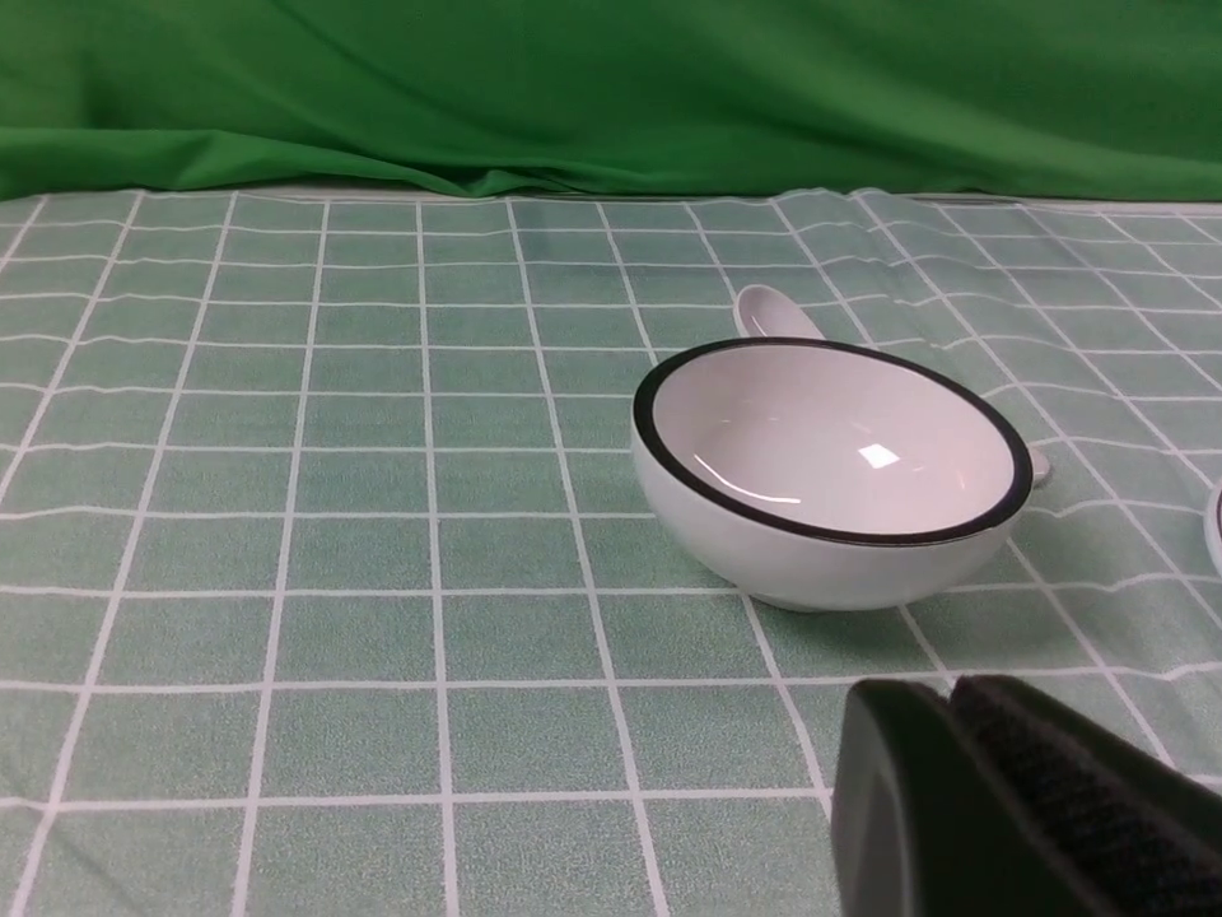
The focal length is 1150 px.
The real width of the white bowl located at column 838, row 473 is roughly 11.0cm.
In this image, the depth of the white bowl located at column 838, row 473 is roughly 36.5cm.
